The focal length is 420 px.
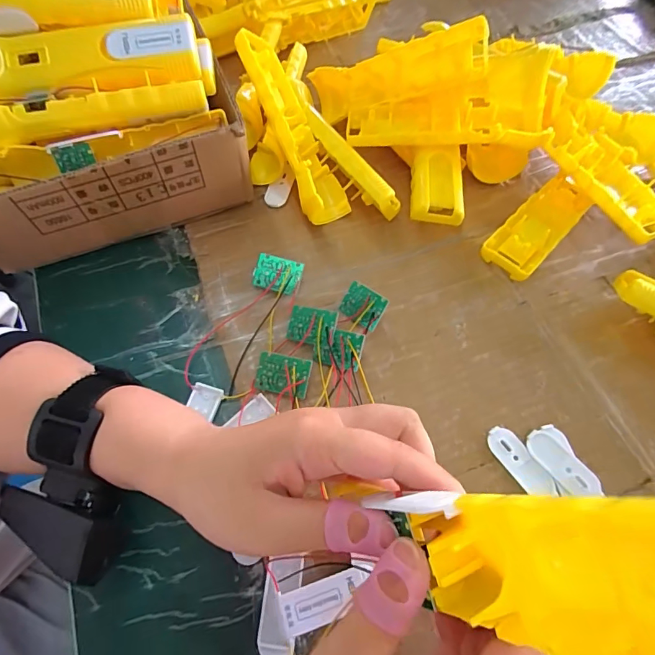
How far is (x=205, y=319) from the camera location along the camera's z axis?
0.320 meters

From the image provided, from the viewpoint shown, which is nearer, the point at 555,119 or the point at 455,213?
the point at 455,213

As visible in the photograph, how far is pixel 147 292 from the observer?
32.7 cm

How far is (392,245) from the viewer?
35.7 centimetres

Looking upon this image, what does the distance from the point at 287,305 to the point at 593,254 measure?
261 millimetres

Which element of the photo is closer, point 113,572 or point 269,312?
point 113,572

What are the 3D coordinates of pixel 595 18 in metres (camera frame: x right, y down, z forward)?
(0.346, -0.401, 0.561)

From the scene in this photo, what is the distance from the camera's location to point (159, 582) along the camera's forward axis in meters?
0.241

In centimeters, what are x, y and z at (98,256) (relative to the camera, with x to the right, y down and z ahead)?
(-18.8, -5.8, 34.1)

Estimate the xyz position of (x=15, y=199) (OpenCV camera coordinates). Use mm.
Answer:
(-204, -84, 270)

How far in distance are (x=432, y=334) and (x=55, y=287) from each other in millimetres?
293

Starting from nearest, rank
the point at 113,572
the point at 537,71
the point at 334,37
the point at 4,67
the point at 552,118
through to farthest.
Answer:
the point at 113,572 → the point at 4,67 → the point at 537,71 → the point at 552,118 → the point at 334,37

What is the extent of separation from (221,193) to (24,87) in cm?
14.5

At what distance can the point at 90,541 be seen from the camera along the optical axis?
0.208 metres

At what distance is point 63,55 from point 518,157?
0.368 metres

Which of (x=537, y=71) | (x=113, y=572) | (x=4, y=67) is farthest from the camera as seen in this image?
(x=537, y=71)

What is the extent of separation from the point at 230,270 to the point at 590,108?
356 mm

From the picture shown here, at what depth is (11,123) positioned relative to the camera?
10.70 inches

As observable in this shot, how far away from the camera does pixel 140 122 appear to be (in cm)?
29.7

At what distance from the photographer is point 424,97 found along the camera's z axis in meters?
0.362

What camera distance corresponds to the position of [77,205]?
0.964 ft

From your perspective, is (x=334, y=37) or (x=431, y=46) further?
(x=334, y=37)

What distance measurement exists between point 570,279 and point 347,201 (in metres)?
0.193
